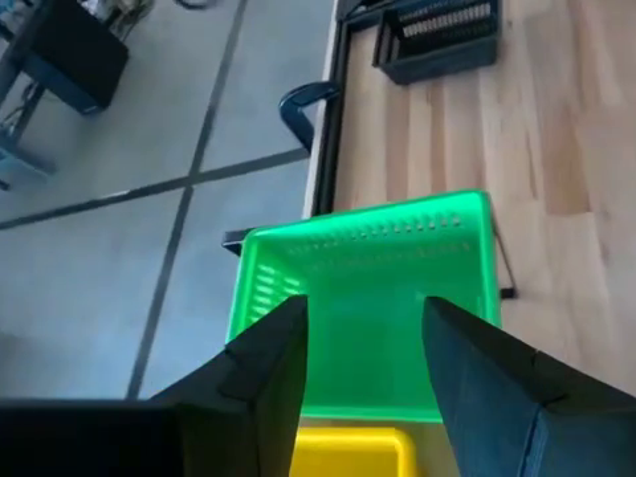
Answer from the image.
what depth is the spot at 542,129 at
Approximately 17.7 in
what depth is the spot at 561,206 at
Approximately 15.9 in
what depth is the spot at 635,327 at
Approximately 13.0 in
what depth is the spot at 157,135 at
Approximately 102.4 in
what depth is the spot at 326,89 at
Approximately 23.9 in
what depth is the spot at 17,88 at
Approximately 132.2 in
